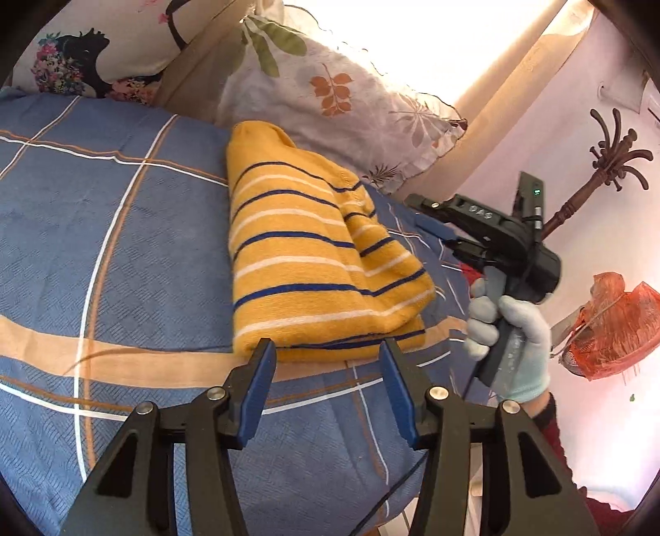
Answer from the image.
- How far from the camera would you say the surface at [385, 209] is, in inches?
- Roughly 20in.
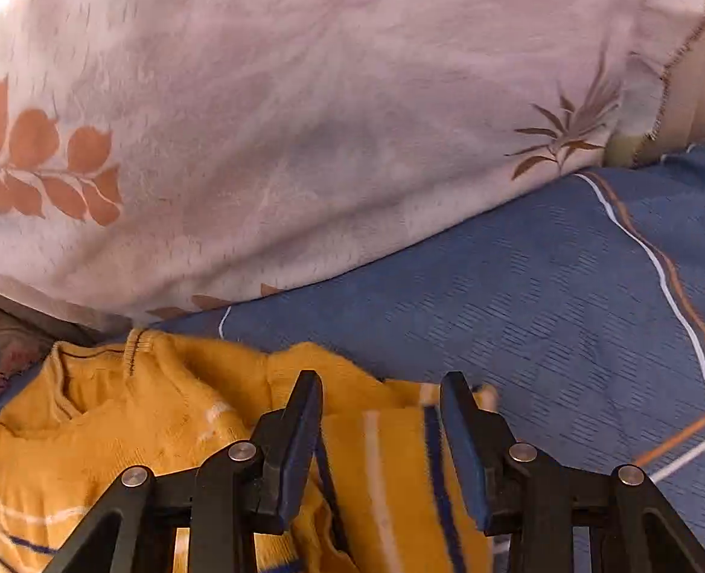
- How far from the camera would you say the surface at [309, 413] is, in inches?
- Roughly 4in.
